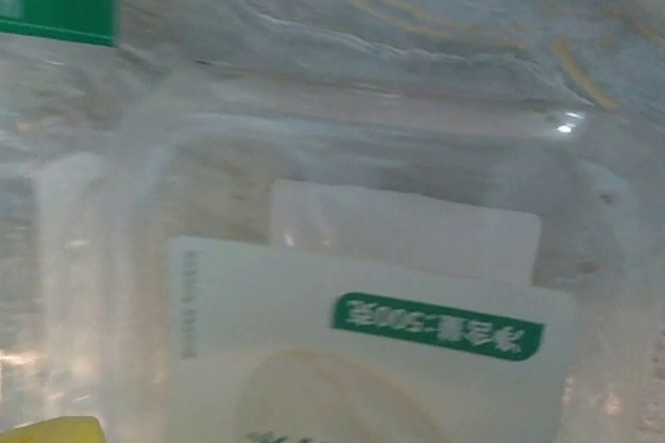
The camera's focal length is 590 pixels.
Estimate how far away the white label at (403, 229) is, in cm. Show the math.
Physical size: about 6.1 cm
Edge pixels: (272, 208), (535, 251)
Size in pixels = sqrt((535 - 272)^2 + (251 - 208)^2) = 266 px
Distance from the camera = focal length * physical size / size in pixels = 590 * 6.1 / 266 = 13.5 cm
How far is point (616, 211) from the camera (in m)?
0.128
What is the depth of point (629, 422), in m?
0.137
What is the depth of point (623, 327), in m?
0.133
